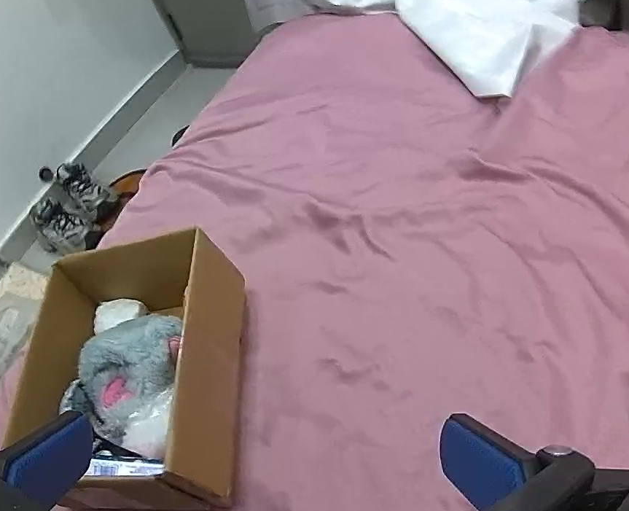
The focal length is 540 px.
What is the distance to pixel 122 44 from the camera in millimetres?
1539

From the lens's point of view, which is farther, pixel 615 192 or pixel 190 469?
pixel 615 192

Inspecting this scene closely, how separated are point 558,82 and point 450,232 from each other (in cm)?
22.8

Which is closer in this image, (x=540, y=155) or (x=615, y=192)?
(x=615, y=192)

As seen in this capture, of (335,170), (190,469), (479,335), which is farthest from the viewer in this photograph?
(335,170)

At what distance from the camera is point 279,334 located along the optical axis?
1.433ft

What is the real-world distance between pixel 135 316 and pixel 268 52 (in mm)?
436

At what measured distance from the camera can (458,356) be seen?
1.208 feet

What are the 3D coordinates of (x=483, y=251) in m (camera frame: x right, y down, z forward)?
(0.133, -0.004, 0.414)

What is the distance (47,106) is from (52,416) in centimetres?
126.1

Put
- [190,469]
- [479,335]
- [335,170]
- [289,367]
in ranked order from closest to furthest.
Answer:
[190,469]
[479,335]
[289,367]
[335,170]

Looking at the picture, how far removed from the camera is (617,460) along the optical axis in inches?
11.22

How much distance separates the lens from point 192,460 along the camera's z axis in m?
0.313

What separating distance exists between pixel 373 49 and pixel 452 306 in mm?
381

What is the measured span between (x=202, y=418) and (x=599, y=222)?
1.102 feet

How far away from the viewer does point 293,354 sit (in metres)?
0.420

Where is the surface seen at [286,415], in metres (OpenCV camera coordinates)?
(-0.020, 0.117, 0.390)

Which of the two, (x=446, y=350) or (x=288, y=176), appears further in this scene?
(x=288, y=176)

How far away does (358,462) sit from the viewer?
0.346 metres

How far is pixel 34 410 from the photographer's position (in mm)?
375

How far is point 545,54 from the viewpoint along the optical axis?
0.527 metres

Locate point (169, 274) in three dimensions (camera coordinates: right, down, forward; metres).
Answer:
(-0.121, 0.015, 0.447)

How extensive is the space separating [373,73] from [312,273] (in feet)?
0.931
